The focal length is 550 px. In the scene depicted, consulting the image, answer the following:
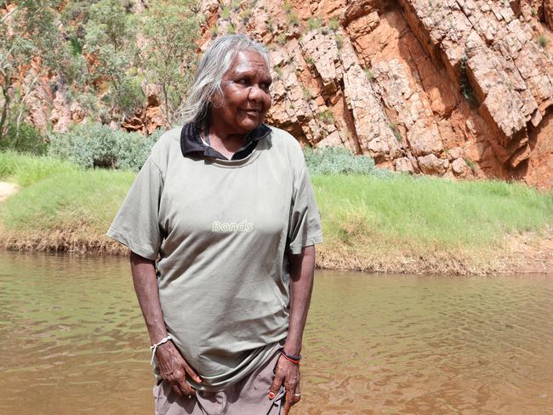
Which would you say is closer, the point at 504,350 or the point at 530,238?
the point at 504,350

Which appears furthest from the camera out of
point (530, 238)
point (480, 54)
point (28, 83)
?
point (28, 83)

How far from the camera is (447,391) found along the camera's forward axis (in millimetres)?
4188

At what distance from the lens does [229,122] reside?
199 centimetres

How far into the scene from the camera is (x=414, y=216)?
35.6ft

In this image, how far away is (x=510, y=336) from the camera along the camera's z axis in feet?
18.8

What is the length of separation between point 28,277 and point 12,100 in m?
24.7

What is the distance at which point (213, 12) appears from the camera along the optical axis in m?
27.1

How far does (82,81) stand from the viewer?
2939cm

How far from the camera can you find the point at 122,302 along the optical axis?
21.6 feet

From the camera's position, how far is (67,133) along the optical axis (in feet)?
72.4

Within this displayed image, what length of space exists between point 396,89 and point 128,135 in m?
10.7

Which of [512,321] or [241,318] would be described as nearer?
[241,318]

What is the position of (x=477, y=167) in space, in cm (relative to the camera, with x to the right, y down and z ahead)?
(760, -153, 2077)

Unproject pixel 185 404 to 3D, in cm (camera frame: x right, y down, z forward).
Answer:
(-32, 68, 190)

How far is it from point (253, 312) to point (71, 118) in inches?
1187

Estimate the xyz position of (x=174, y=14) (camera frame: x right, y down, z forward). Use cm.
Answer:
(-453, -863, 2450)

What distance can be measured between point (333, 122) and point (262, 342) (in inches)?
841

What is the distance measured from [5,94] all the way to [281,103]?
1111 centimetres

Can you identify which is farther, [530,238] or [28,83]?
[28,83]

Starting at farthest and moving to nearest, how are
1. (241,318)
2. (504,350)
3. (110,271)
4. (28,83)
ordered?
(28,83) → (110,271) → (504,350) → (241,318)

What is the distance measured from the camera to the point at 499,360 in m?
4.95

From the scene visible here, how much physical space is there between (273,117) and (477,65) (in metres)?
8.21
